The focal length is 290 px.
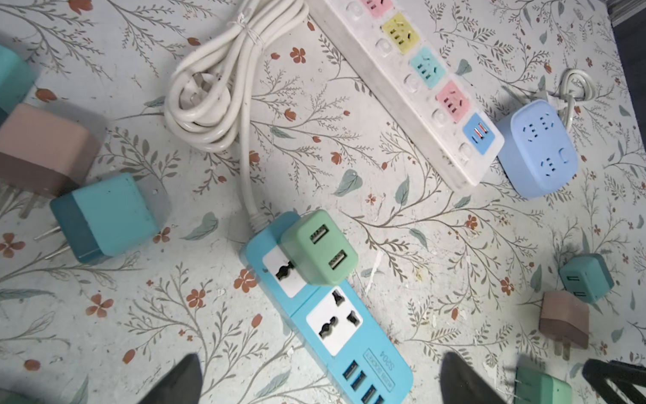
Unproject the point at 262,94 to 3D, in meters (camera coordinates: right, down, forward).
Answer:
(-0.054, -0.089, 0.258)

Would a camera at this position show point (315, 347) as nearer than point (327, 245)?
No

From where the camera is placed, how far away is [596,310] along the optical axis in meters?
0.36

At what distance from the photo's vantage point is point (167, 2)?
24.4 cm

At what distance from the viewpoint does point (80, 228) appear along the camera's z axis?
16.9 cm

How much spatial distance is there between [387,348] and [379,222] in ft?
0.34

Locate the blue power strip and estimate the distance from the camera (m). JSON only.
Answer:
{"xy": [331, 326], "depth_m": 0.209}

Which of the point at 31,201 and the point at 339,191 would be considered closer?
the point at 31,201

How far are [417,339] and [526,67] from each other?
386 mm

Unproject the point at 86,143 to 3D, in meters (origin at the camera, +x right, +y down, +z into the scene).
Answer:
(-0.152, -0.035, 0.184)

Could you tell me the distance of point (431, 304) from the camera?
277 mm

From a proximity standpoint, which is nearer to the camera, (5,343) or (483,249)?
(5,343)

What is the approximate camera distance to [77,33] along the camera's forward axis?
21.4 cm

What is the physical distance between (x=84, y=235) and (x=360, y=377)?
0.20 meters

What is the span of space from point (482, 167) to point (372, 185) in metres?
0.12

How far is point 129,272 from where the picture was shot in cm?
19.5

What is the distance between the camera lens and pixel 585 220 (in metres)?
0.39

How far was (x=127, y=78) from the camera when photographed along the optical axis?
22.0 centimetres
